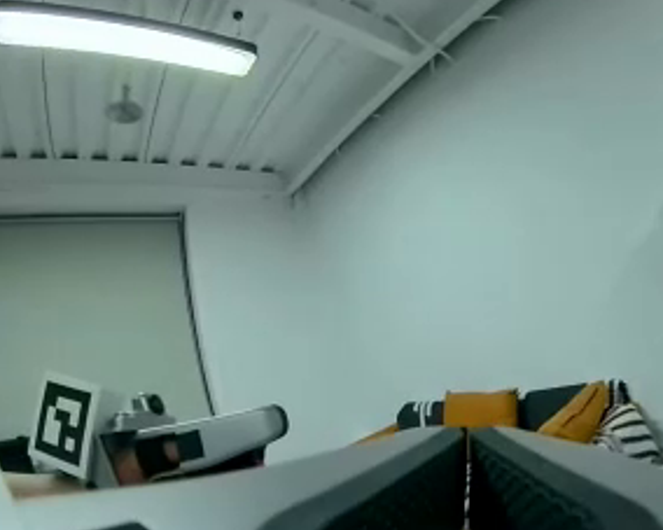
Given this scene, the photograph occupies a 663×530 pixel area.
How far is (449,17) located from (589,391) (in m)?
2.12

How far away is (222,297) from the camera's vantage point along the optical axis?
3.13m

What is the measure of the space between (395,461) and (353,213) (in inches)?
113.42

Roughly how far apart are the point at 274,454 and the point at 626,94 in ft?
11.08

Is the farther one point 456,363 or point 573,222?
point 456,363

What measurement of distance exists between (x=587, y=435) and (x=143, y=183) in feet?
11.48

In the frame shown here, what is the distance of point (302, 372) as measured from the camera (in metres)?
3.15

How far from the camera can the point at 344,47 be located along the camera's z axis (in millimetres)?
2137

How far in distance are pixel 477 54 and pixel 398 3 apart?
1.883 feet

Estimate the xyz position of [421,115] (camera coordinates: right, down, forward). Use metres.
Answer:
(0.560, -1.022, 2.230)

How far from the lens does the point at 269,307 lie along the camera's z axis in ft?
10.66

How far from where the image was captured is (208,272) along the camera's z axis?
3.15 meters

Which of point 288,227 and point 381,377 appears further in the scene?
point 288,227

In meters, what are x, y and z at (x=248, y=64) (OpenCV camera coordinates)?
(-0.462, -0.968, 1.686)

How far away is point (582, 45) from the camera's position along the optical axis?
1225 millimetres

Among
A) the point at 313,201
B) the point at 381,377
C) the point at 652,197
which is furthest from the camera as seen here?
the point at 313,201

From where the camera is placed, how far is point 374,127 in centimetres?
268.7

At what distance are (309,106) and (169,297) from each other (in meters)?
1.92

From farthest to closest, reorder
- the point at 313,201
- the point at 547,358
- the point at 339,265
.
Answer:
the point at 313,201 → the point at 339,265 → the point at 547,358

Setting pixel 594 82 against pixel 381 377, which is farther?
pixel 381 377

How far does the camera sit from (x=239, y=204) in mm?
3467

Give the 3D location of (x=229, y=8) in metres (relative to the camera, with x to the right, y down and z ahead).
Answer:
(-0.645, -1.347, 1.743)

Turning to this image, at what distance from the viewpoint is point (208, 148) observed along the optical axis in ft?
10.11
